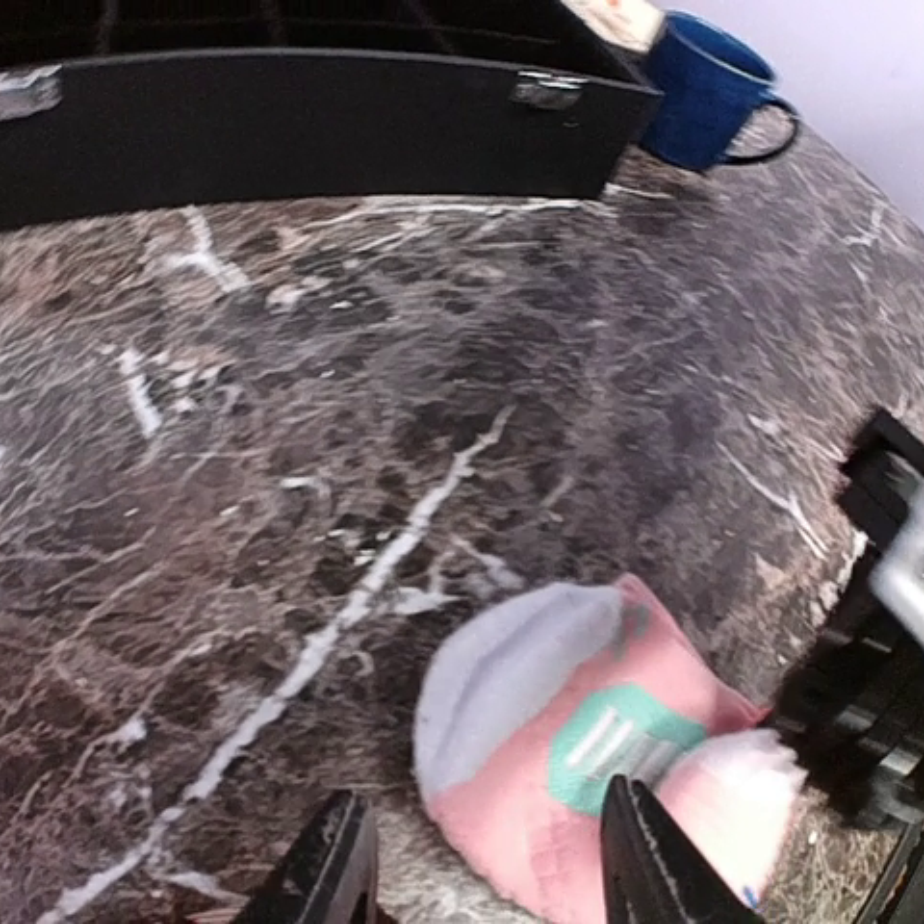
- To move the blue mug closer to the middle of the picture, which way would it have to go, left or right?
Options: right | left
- left
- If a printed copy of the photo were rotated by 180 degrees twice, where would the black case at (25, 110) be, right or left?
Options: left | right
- left
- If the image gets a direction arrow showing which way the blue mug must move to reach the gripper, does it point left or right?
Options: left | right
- left
